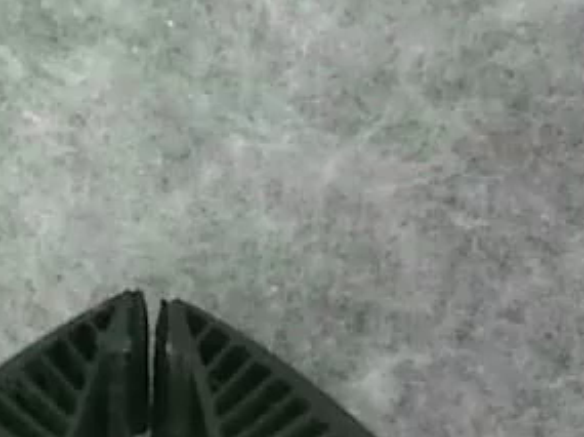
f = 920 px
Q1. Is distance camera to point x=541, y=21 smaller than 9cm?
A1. no

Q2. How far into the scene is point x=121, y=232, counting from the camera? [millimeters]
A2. approx. 134mm

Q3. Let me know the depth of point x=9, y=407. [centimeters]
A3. approx. 10.2cm

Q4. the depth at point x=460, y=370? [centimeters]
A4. approx. 14.5cm

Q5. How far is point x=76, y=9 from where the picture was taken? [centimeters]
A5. approx. 13.4cm

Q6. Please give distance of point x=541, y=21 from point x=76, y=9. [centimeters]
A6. approx. 7.3cm

